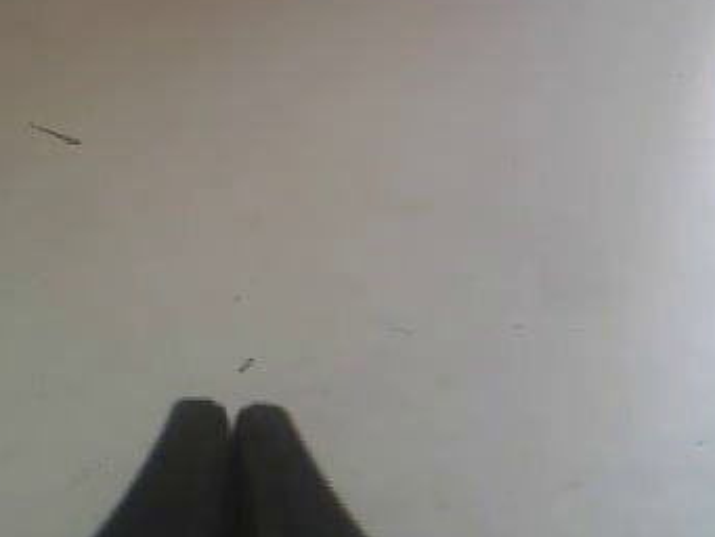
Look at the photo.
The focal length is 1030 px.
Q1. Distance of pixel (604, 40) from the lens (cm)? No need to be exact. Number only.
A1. 56

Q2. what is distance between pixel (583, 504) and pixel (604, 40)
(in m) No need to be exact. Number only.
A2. 0.31

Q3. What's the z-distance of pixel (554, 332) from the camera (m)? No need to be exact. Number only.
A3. 0.38

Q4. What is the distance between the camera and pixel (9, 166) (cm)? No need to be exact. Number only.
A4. 47

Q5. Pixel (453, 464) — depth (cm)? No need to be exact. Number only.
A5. 33

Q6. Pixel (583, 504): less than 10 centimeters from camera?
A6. No

